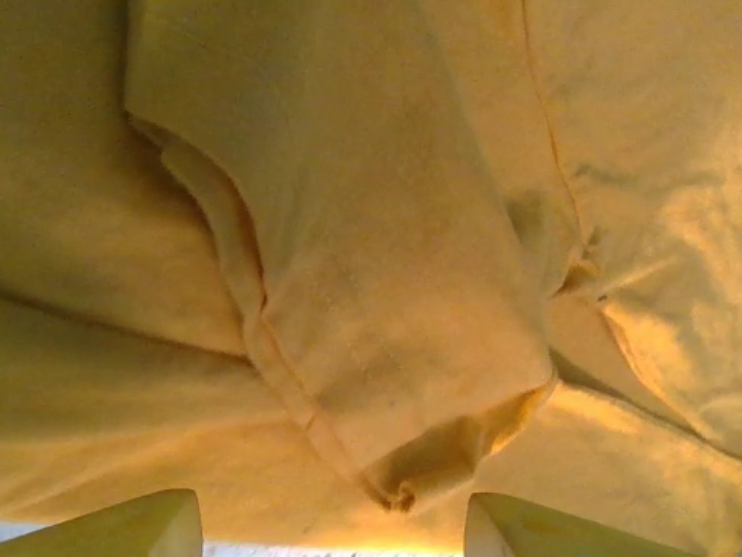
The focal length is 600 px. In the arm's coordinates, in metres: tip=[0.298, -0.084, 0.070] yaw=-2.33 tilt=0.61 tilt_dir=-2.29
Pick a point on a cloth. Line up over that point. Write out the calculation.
Cloth: pixel (440, 221)
Going straight down, the gripper lands at: (210, 389)
Offset right in the picture ≈ 0.055 m
Offset up in the picture ≈ 0.029 m
Picture right, in the arm's axes = (cos(yaw), sin(yaw)) = (cos(-2.33), sin(-2.33)) = (-0.688, -0.725)
Picture up, in the arm's axes = (-sin(yaw), cos(yaw)) = (0.725, -0.688)
Move = offset right × picture right + offset up × picture up = 0.055 × (-0.688, -0.725) + 0.029 × (0.725, -0.688) = (-0.017, -0.060) m
Goal = tip + move = (0.298, -0.084) + (-0.017, -0.060) = (0.281, -0.144) m
Distance to move = √((-0.017)² + (-0.060)²) = 0.062 m
Lined up before the move (within 0.02 m)? 0.062 ≥ 0.02, so no
